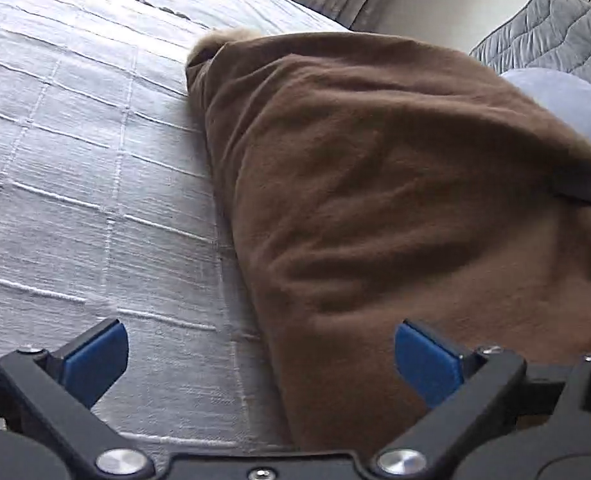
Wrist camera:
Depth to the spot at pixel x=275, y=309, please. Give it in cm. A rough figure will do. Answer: about 21 centimeters
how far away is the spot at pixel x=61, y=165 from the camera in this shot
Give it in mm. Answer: about 266 millimeters
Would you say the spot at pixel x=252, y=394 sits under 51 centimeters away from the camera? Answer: yes
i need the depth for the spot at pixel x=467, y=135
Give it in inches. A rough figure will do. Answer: about 8 inches
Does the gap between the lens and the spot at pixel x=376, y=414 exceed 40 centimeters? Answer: no
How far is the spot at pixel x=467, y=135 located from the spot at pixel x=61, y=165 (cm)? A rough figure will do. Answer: about 23 centimeters
